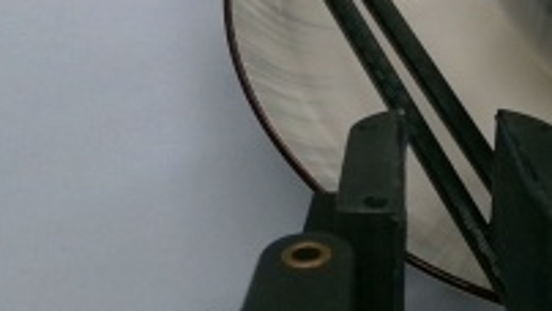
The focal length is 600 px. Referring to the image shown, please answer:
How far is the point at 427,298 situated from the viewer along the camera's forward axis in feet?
0.445

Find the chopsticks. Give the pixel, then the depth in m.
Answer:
(340, 6), 0.123 m

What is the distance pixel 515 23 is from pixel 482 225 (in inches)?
1.89

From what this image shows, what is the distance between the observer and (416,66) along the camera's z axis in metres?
0.112

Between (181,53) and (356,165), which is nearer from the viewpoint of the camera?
(356,165)

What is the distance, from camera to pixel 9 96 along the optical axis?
0.184 metres

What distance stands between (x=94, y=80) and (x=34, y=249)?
0.166 ft

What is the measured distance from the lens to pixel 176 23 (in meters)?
0.188

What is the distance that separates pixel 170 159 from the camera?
165 millimetres

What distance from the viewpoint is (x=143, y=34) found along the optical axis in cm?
18.8

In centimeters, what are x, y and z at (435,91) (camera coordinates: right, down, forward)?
(3.0, -1.2, 10.8)

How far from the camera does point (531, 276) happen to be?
0.256 feet

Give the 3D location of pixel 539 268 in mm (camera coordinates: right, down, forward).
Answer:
(35, 15, 75)

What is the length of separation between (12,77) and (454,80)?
0.127 meters

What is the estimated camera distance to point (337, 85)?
157mm

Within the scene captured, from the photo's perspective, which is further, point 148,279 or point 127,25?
point 127,25

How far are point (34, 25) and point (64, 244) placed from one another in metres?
0.075

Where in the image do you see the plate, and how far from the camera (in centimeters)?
(263,75), 13.9 centimeters

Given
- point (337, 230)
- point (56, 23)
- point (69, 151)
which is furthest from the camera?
point (56, 23)
